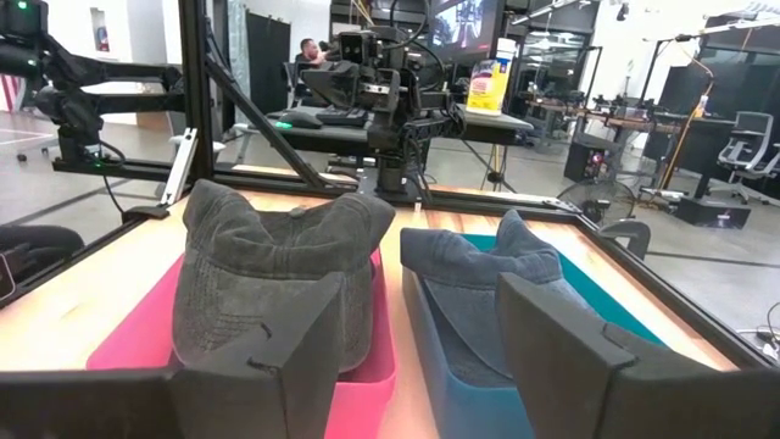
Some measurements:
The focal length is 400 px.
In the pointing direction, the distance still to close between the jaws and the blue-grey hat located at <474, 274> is 199 millimetres.
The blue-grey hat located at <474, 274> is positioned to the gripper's right.
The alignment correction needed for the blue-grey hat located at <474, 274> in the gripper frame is 61 millimetres right and 103 millimetres down.
